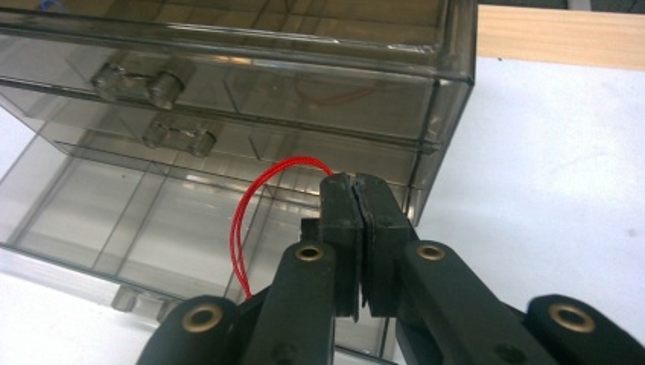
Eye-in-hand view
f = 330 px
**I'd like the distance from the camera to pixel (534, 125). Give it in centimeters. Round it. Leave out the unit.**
20

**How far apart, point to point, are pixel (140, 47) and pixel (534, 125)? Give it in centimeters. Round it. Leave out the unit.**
21

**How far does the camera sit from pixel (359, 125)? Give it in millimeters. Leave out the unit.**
120

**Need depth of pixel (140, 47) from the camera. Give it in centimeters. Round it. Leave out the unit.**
12

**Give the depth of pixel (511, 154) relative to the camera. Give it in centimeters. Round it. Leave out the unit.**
19

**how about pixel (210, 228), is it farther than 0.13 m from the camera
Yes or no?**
Yes.

